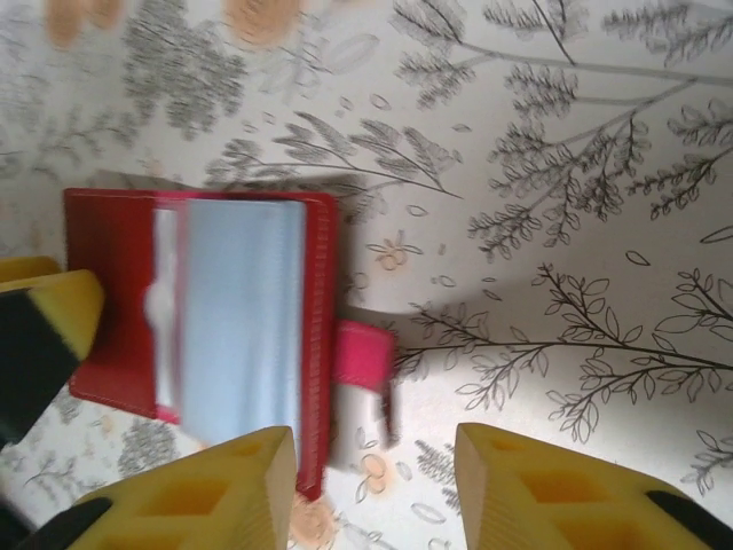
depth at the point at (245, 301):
6 in
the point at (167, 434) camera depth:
8 in
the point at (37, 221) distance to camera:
11 in
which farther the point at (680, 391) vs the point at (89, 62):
The point at (89, 62)
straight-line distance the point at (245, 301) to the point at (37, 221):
8 in
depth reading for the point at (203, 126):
7 in
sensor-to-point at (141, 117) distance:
8 in
